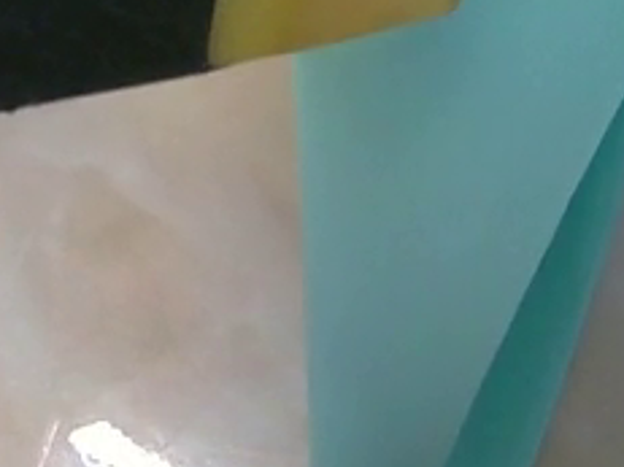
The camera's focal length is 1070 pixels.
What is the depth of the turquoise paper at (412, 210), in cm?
11.3
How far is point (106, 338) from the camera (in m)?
0.127
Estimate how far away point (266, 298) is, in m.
0.118
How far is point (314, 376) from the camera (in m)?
0.117
